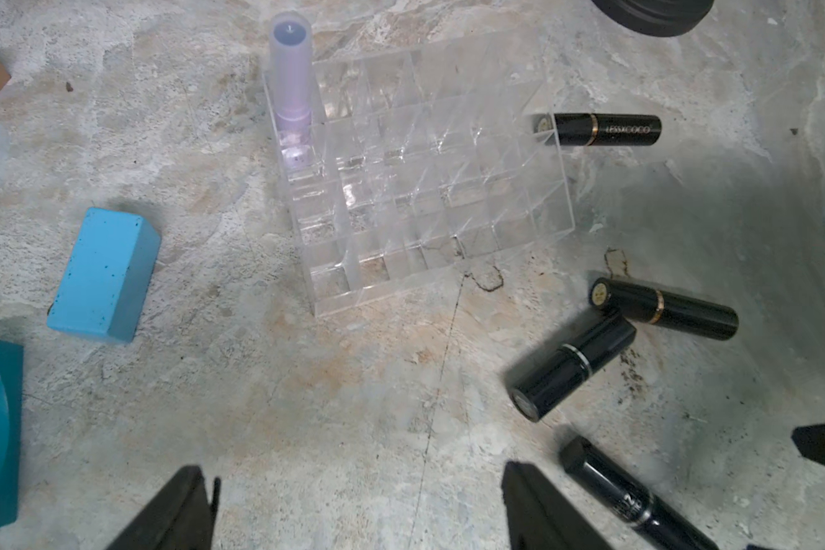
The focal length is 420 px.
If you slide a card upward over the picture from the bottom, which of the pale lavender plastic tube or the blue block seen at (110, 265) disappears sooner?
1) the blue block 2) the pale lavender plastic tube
1)

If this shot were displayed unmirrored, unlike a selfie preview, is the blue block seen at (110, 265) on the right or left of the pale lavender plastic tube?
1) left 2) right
1)

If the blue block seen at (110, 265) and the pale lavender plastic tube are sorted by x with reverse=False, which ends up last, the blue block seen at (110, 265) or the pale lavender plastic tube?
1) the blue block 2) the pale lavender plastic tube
2)

